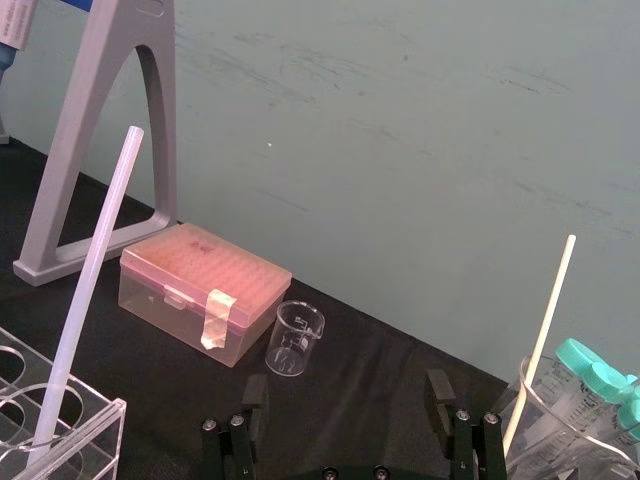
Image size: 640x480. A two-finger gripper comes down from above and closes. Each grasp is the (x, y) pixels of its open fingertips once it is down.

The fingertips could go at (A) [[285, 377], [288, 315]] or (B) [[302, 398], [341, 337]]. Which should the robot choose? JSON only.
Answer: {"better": "A", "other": "slips"}

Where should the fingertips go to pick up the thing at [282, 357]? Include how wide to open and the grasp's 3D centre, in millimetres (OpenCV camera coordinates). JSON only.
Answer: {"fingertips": [[282, 385], [326, 328]], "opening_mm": 84, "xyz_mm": [-14, 87, 318]}

